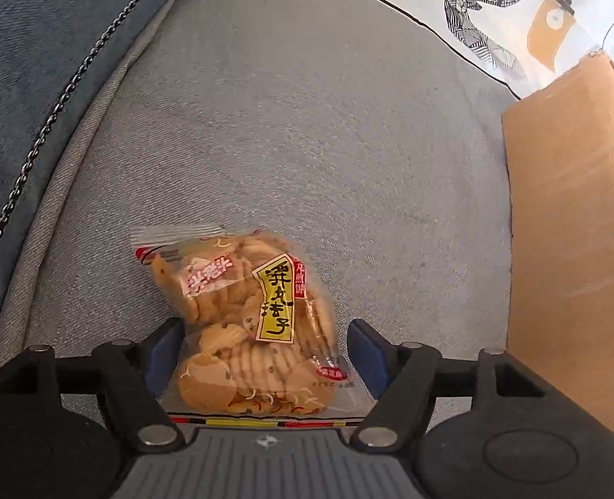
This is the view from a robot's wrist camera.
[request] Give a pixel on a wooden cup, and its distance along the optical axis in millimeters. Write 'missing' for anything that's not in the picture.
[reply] missing
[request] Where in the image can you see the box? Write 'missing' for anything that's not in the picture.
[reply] (x=584, y=252)
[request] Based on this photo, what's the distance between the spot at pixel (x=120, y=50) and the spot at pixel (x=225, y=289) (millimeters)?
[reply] 155
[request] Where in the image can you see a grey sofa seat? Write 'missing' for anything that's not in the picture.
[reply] (x=282, y=124)
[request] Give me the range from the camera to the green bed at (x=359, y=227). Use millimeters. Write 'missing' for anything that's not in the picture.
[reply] missing
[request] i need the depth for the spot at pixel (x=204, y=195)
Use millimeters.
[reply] 183
